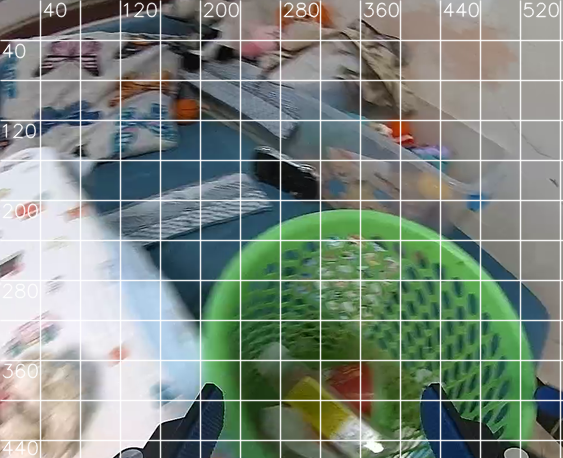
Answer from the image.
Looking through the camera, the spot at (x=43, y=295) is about 22.4 cm away.
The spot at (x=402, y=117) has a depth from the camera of 82.4 cm.
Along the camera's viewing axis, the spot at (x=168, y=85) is 102.5 cm out.
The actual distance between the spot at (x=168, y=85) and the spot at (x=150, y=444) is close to 114.1 cm.
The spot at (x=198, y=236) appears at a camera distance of 70.3 cm.
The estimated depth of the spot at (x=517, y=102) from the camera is 60.9 cm.
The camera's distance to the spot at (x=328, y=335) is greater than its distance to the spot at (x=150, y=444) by 34.6 cm.
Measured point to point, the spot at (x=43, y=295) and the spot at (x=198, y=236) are 47.9 cm apart.
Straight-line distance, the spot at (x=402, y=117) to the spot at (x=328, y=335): 63.9 cm.
